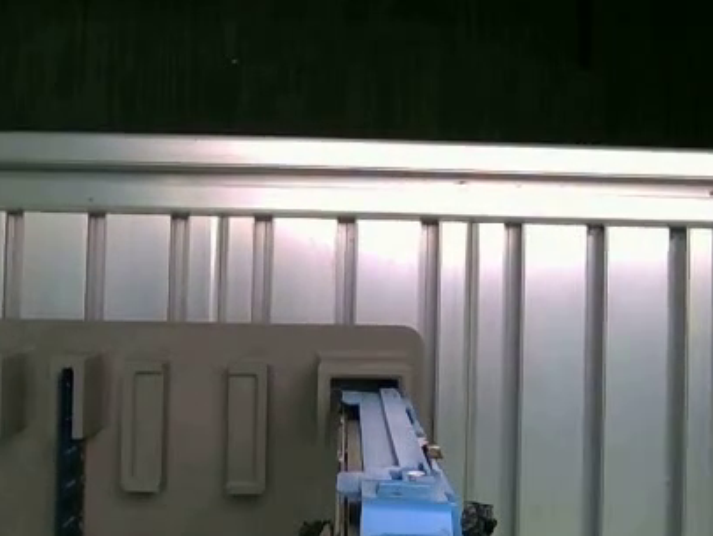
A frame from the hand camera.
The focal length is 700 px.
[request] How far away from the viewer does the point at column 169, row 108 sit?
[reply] 45.0 in
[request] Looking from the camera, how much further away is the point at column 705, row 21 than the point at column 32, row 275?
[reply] 32.6 in
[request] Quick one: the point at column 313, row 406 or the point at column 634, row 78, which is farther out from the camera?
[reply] the point at column 634, row 78
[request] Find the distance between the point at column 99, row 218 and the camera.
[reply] 13.0 in
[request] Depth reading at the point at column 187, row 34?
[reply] 45.0 in
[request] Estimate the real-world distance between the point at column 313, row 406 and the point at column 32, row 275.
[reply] 5.8 in
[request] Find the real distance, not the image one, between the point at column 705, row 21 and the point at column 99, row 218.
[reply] 45.4 in
